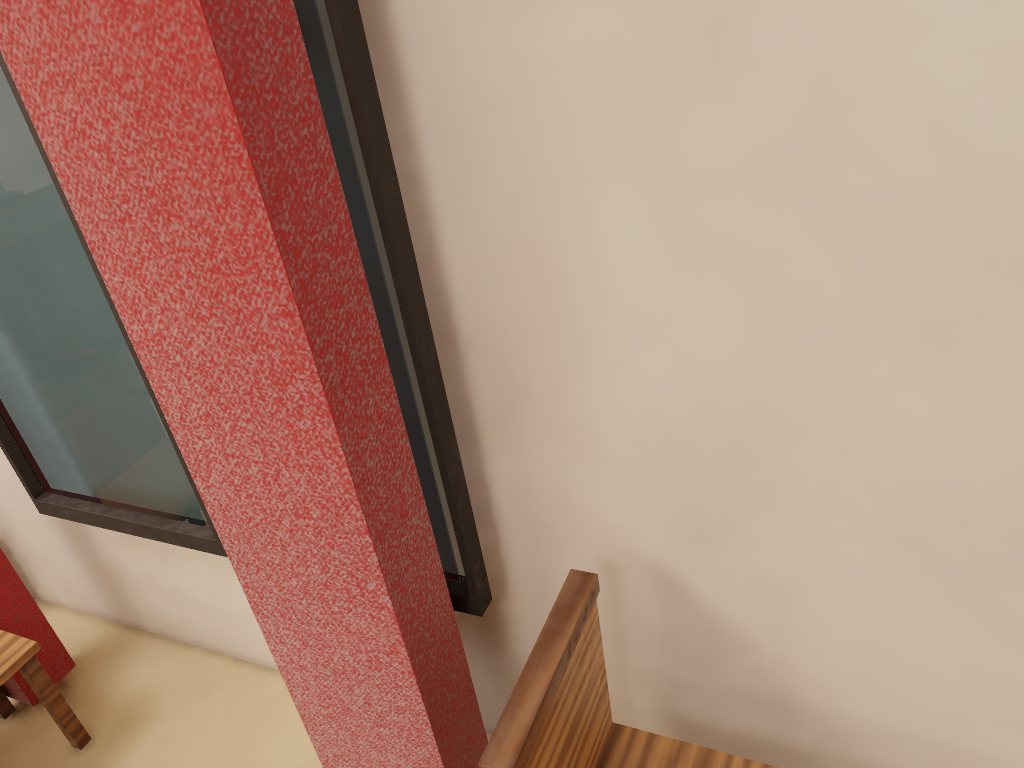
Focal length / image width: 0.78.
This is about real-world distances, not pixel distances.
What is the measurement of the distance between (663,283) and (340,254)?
1.814 feet

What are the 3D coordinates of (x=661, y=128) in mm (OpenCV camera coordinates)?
(235, -401, 1256)

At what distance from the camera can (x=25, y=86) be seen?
1178 mm

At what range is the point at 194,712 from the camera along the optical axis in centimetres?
267.3

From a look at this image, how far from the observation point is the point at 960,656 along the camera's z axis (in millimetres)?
1579

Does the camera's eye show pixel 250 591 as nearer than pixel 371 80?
No

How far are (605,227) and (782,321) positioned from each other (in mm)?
339

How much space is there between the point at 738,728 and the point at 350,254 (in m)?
1.490

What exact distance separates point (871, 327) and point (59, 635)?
10.217 ft

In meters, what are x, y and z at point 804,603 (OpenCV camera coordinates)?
(0.608, 0.457, 1.665)

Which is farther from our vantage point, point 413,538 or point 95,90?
point 413,538

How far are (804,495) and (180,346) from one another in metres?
1.164

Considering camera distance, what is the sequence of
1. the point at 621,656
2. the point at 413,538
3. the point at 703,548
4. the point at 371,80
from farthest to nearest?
the point at 621,656 → the point at 703,548 → the point at 413,538 → the point at 371,80

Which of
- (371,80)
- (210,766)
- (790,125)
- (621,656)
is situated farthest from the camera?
(210,766)

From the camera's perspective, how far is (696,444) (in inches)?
61.26

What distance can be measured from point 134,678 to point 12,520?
75.8cm

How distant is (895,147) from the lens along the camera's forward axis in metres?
1.140

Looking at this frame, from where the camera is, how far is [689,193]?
1294 millimetres

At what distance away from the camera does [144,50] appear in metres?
1.057

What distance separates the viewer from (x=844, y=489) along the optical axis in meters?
1.478

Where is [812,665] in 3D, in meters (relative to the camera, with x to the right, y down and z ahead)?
(0.657, 0.616, 1.751)

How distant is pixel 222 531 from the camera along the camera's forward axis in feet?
5.350

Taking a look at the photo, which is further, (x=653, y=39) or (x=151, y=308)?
(x=151, y=308)
